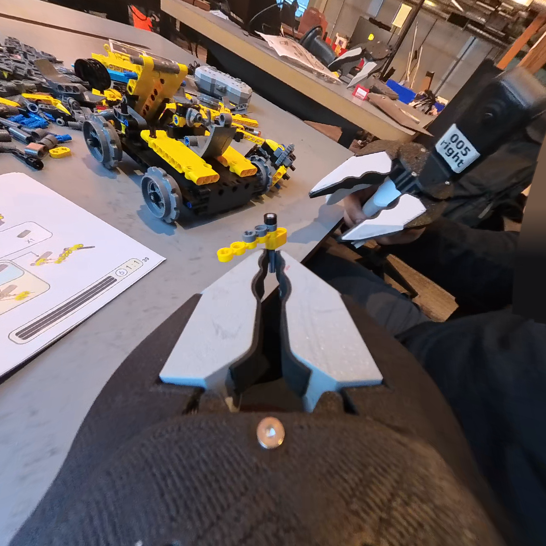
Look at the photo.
### Quick one: depth of pixel column 285, row 151?
[A] 120 millimeters [B] 254 millimeters
B

### Quick one: depth of pixel column 420, row 210?
[A] 330 millimeters [B] 218 millimeters
B

### Quick one: depth of pixel column 520, row 489?
[A] 124 millimeters [B] 251 millimeters [C] 509 millimeters
A

### Quick one: depth of pixel column 146, row 365?
[A] 68 millimeters [B] 47 millimeters
A

### Quick one: depth of pixel column 266, row 270?
[A] 130 millimeters [B] 278 millimeters
A

### Quick one: depth of pixel column 70, row 41?
[A] 820 millimeters [B] 376 millimeters
B

